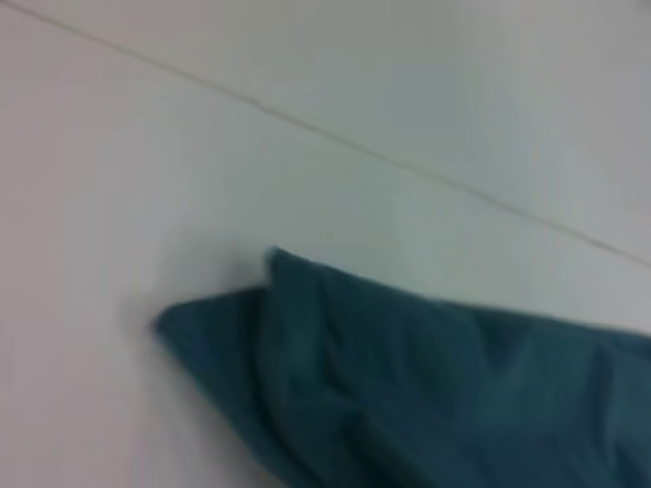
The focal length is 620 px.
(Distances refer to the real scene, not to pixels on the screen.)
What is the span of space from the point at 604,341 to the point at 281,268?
233 mm

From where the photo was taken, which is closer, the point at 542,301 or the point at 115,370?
the point at 115,370

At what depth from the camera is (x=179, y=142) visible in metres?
0.278

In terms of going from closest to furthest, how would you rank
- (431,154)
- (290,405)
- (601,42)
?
1. (290,405)
2. (431,154)
3. (601,42)

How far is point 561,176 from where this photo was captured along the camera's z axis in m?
0.484

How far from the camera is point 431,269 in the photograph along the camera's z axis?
1.090ft

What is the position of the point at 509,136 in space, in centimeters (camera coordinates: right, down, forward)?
(14.2, -8.4, 46.7)

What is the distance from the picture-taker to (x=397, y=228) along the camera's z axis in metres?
0.334

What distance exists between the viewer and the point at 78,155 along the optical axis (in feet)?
0.806

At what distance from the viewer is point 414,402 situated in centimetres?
27.6

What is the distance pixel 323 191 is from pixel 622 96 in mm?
499

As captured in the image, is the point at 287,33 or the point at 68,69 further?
the point at 287,33

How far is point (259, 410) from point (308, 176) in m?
0.131

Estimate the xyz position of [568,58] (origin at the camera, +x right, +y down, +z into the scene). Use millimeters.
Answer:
(253, -194, 637)

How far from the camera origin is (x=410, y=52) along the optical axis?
17.67 inches

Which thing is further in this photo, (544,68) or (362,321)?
(544,68)

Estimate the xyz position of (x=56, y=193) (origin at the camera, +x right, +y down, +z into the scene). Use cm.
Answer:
(-9.7, -2.0, 23.2)

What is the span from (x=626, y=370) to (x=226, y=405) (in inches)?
10.74

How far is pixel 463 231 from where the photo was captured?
1.209ft

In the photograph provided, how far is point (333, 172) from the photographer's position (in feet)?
1.076

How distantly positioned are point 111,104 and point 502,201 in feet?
0.847

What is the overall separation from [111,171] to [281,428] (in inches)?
4.78

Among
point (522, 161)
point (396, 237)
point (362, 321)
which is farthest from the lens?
point (522, 161)
